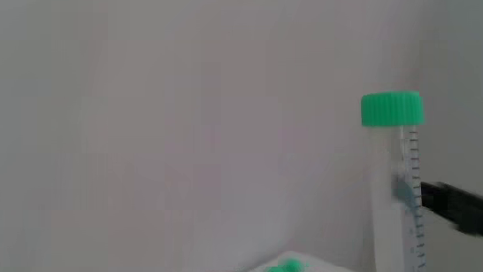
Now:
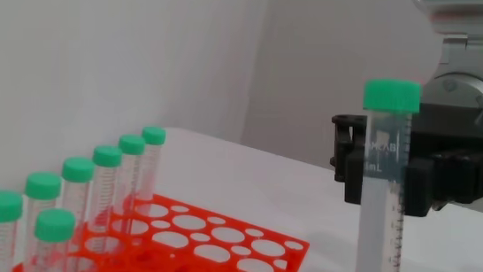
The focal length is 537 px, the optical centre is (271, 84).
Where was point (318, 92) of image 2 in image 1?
[441, 227]
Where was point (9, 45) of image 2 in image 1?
[187, 180]
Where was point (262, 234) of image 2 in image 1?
out of view
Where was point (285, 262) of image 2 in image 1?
out of view
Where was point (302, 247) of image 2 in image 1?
out of view
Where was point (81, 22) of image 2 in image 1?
[238, 160]
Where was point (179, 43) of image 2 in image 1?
[311, 175]
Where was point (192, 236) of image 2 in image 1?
out of view
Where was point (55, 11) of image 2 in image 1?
[221, 151]
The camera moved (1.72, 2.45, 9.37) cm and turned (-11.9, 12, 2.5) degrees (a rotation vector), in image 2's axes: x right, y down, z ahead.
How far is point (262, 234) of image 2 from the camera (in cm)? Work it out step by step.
Match in image 1: out of view, so can't triangulate
Depth by eye ~ 49.0 cm
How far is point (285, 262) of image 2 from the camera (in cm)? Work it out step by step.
Match in image 1: out of view, so can't triangulate
Depth by eye ~ 45.6 cm
